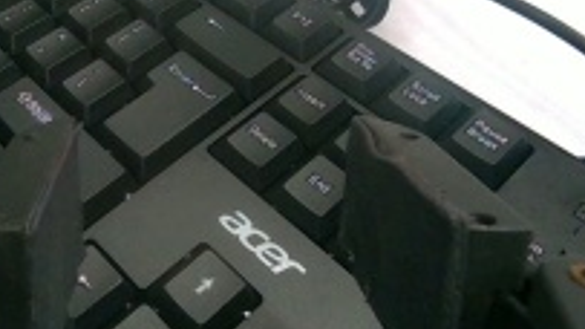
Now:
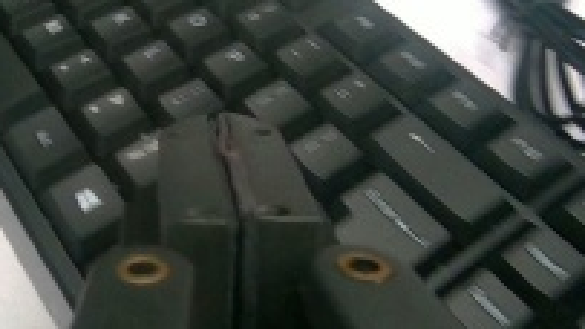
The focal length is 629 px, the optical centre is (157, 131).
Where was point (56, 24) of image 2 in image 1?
out of view
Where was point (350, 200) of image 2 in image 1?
[154, 75]
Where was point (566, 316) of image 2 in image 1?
[323, 136]
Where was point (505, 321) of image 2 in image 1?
[274, 146]
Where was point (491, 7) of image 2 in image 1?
out of view
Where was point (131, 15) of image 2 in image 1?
out of view
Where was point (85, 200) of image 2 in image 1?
out of view
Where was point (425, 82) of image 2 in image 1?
out of view
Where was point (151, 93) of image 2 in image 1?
out of view
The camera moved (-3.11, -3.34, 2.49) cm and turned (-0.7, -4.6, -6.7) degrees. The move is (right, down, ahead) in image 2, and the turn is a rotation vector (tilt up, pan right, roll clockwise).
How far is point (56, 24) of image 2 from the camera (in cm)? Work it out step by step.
Match in image 1: out of view, so can't triangulate
Depth ≈ 19.4 cm
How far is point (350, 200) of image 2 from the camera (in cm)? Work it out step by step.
Match in image 1: (154, 75)
Lens distortion: small
With the camera's turn undone = (154, 75) rotated by (0.7, 4.6, 6.7) degrees = (212, 70)
Shift in x = 212 - 350 = -138 px
Pixels from centre = 212 - 157 = 55 px
Depth = (focal length × move right - pixels from centre × move ahead) / shift = (629 × (-3.11) - 55 × 2.49) / (-138) = (-1956.19 - 136.95) / (-138) = -2093.14 / (-138) = 15.2 cm
